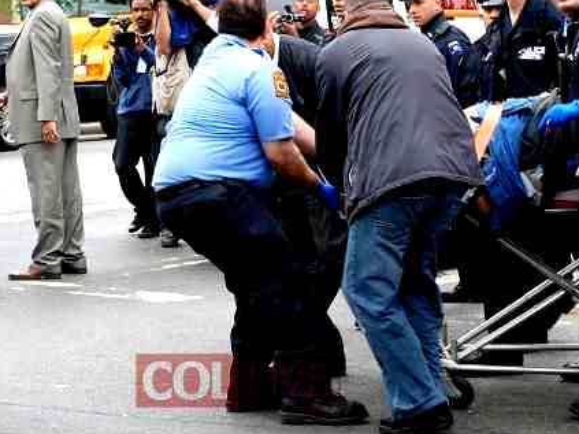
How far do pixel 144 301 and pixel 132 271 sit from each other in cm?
136

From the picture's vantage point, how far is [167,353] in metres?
9.13

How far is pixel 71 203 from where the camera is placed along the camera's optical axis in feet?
38.9

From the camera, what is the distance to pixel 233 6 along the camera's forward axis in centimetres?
759

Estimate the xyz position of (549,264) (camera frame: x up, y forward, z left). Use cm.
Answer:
(-21, 808, -116)

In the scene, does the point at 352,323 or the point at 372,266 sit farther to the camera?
the point at 352,323

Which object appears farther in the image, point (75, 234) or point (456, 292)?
point (75, 234)

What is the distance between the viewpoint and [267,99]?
290 inches

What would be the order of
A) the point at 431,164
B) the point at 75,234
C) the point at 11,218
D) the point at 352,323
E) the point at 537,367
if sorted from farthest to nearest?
the point at 11,218
the point at 75,234
the point at 352,323
the point at 537,367
the point at 431,164

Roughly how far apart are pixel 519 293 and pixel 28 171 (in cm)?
463

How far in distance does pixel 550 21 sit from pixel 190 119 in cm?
170

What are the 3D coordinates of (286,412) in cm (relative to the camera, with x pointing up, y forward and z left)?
(-80, 746, 1)

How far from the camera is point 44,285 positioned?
38.1 ft

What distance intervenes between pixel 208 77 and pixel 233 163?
39cm

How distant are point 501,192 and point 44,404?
2182 mm

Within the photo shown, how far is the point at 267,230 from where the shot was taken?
7.38m

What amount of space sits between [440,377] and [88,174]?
1256 cm

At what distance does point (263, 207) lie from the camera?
7.45 m

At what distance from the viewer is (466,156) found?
705 centimetres

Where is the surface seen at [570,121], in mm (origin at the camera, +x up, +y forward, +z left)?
(362, 6831, -1062)

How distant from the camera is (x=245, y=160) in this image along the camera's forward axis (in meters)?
7.44

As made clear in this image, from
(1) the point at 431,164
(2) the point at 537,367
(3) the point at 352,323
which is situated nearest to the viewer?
(1) the point at 431,164

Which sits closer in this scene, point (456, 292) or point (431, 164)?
point (431, 164)
